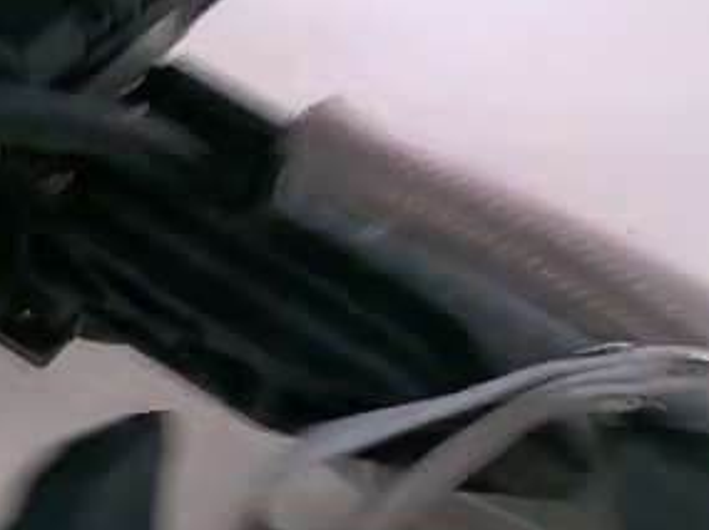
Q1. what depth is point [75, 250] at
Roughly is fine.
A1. 12 cm

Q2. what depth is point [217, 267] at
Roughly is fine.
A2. 11 cm

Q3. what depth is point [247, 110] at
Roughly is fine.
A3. 12 cm

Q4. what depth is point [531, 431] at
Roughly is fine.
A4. 10 cm

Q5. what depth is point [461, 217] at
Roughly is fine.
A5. 11 cm

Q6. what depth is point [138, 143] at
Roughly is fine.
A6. 11 cm

